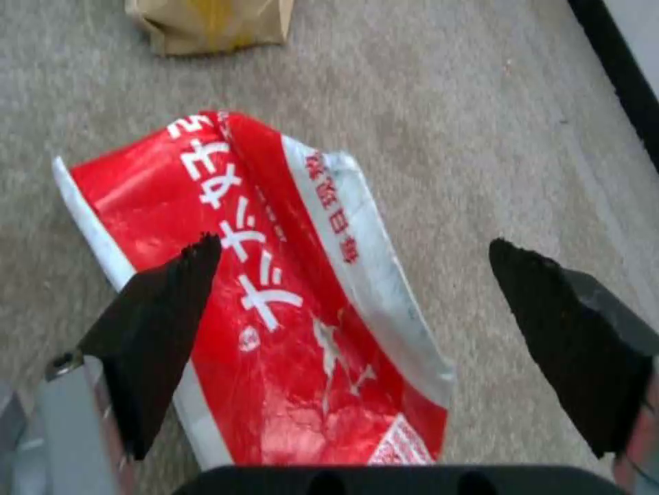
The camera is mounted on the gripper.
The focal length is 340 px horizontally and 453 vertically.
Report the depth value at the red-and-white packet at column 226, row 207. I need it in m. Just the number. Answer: 0.157
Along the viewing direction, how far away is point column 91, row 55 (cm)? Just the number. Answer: 16.6
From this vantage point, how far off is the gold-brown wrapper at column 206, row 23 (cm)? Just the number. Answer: 18.2
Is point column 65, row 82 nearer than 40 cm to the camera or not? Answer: Yes
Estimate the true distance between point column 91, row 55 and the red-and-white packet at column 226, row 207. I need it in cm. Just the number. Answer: 9.2
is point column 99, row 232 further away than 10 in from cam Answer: No
